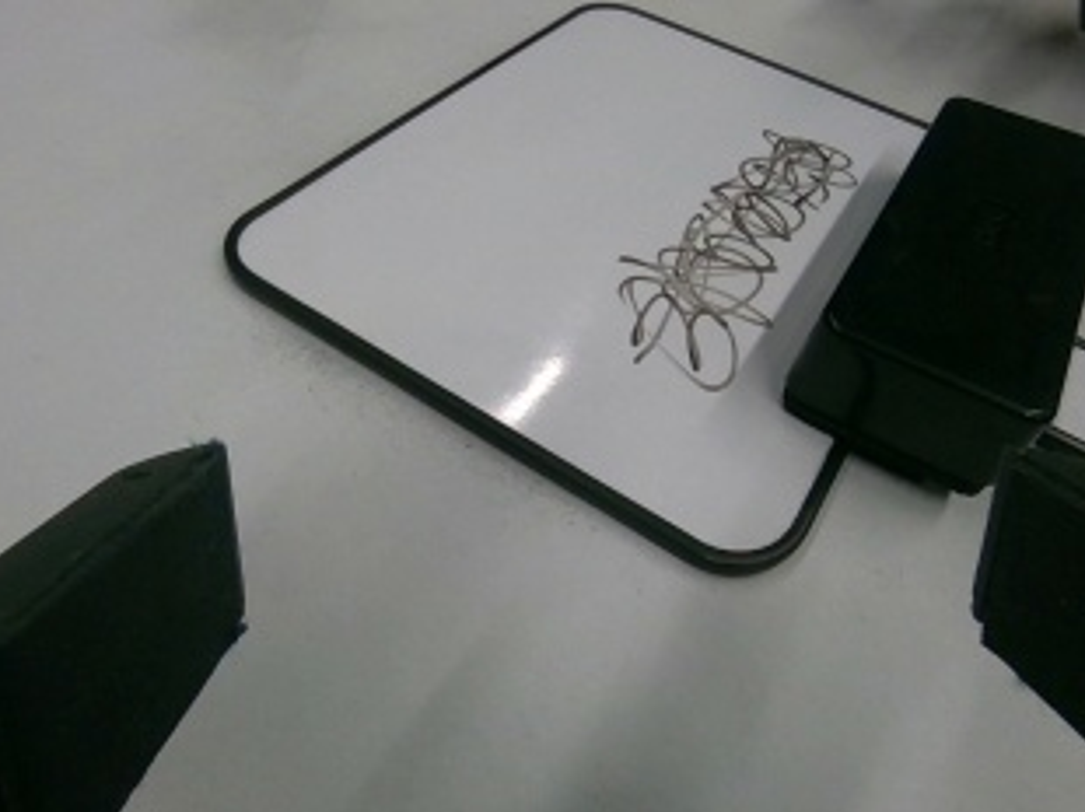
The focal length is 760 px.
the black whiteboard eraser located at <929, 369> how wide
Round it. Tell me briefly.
Roughly 5 centimetres.

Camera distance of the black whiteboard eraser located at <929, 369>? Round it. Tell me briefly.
Around 15 centimetres.

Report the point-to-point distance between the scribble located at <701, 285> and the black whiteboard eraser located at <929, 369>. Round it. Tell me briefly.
About 7 centimetres apart.

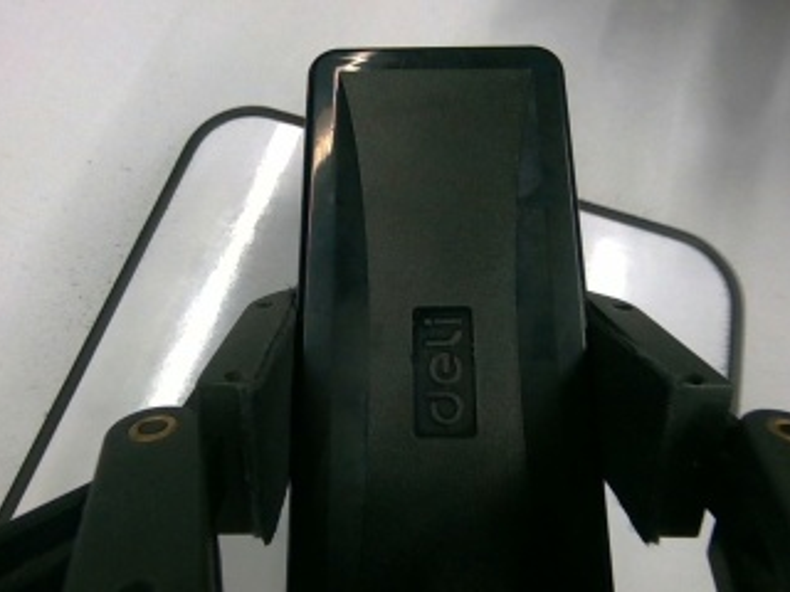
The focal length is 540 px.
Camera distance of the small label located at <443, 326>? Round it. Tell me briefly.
Around 8 centimetres.

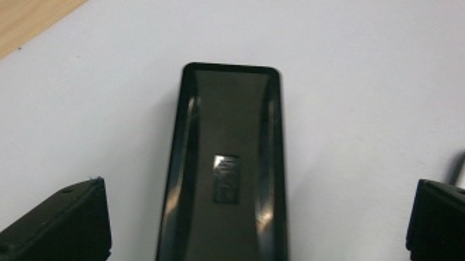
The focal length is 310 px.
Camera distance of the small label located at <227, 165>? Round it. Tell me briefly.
Around 13 centimetres.

